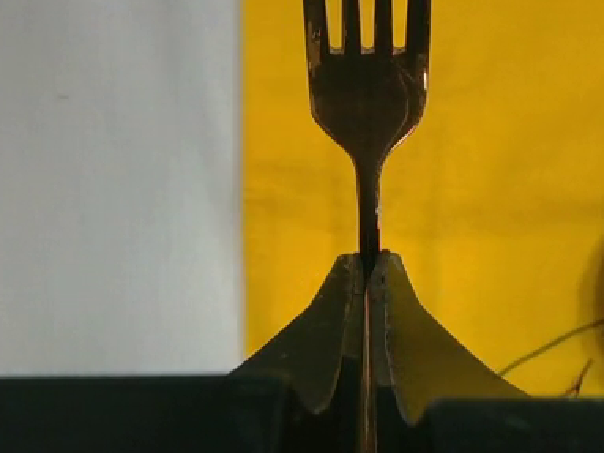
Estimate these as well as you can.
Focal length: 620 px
depth of the fork at (x=369, y=97) about 12.1cm
Which of the two, the spot at (x=76, y=360) or the spot at (x=180, y=89), is further from the camera? the spot at (x=76, y=360)
Tell me the distance from the viewpoint to the yellow Pikachu cloth at (x=514, y=46). about 23.6cm
Which one is more in the foreground, the spot at (x=248, y=409) or the spot at (x=529, y=123)? the spot at (x=248, y=409)
Camera-to-spot at (x=139, y=248) range? about 25.7cm
